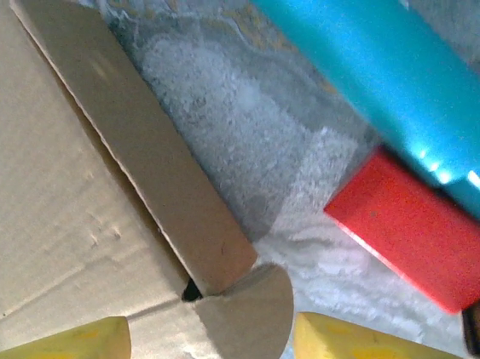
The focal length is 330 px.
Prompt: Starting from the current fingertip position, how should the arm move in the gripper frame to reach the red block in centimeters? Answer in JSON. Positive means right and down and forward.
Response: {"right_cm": 7.2, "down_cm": -1.4, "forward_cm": 3.2}

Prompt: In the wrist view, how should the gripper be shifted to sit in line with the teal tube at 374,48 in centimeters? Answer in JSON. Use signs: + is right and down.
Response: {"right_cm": 5.2, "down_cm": -7.2}

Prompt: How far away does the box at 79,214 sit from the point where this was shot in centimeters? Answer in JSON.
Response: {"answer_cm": 15.8}

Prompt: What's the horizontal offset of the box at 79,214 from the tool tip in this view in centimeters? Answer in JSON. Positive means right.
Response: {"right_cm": -6.2}

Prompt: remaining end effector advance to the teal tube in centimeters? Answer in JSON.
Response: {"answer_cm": 4.6}

